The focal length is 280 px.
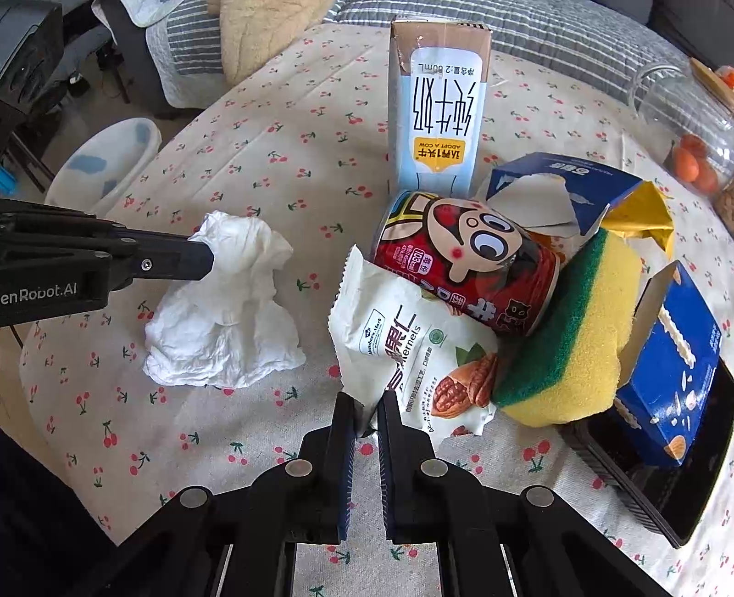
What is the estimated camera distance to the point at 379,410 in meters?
0.106

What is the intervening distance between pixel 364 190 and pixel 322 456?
198 millimetres

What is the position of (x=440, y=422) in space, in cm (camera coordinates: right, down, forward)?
(3.2, 5.0, 12.9)

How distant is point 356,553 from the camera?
0.124 m

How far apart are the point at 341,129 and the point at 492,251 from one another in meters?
0.212

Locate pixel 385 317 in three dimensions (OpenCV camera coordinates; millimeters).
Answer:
(7, 3, 126)

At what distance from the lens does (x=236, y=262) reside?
0.156 meters

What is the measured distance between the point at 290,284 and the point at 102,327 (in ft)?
0.547

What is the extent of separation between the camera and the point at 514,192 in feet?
0.557

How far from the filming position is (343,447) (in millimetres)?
81

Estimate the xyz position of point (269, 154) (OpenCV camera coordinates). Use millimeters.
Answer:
(-93, -144, 254)

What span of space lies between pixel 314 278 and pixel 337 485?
14.4cm

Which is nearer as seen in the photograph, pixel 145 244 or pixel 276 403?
pixel 145 244

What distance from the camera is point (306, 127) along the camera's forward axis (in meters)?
0.262

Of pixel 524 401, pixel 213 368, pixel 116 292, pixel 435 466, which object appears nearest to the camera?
pixel 435 466

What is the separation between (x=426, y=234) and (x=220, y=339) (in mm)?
118

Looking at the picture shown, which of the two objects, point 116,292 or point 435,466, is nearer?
point 435,466

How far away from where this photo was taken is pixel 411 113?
13.7 centimetres

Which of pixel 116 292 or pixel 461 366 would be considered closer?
pixel 461 366

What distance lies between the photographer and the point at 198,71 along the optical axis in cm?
50.8

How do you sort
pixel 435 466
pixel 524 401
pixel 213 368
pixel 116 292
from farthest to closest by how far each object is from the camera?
1. pixel 116 292
2. pixel 213 368
3. pixel 524 401
4. pixel 435 466

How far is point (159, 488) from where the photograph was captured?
0.453 ft

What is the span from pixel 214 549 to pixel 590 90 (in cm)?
53.4
